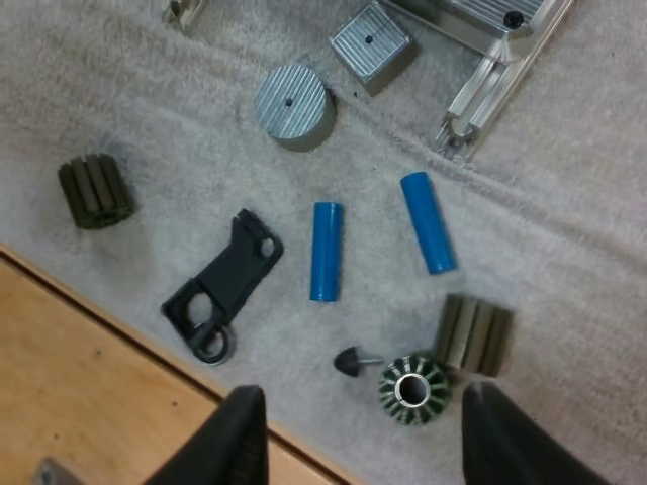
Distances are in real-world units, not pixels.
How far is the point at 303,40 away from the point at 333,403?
25.0 centimetres

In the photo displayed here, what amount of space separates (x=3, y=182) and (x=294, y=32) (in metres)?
0.254

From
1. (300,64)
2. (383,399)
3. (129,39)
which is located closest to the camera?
(383,399)

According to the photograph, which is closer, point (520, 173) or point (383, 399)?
point (383, 399)

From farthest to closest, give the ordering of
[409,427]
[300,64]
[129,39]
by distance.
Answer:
[129,39], [300,64], [409,427]

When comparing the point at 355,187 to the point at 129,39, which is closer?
the point at 355,187

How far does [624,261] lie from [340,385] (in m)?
0.189

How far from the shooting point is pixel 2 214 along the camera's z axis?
0.479 m

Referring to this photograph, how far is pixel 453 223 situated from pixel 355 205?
2.59 inches

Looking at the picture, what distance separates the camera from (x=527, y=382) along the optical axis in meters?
0.373

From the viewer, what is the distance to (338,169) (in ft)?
1.368

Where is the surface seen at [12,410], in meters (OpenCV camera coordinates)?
(-0.236, 0.117, 0.460)

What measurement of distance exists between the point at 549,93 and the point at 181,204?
0.848 ft

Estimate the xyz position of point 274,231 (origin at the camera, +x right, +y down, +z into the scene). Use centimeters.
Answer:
(-3.9, -1.4, 42.3)

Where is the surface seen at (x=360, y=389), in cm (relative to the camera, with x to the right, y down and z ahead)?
(1.9, 8.8, 39.7)

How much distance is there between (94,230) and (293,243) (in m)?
0.154

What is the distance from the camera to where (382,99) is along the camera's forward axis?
1.359ft

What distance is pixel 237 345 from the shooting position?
42.1 centimetres

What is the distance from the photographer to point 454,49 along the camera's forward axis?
40.5 cm

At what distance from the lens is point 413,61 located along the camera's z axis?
41.2cm

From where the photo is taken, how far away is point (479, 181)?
0.391 meters

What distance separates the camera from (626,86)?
0.377 metres

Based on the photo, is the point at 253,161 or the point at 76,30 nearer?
the point at 253,161
